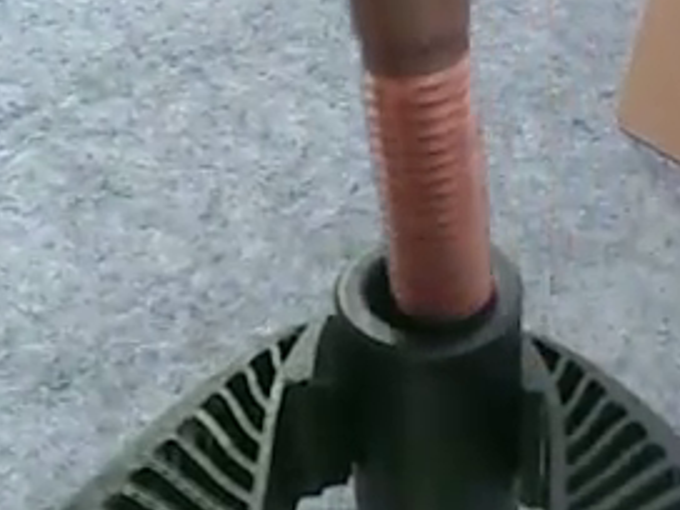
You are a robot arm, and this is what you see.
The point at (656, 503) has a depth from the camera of 9.9 cm.
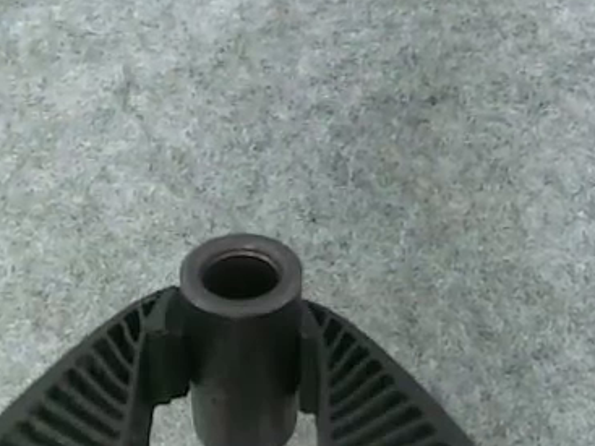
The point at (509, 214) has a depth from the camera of 24.0 cm.
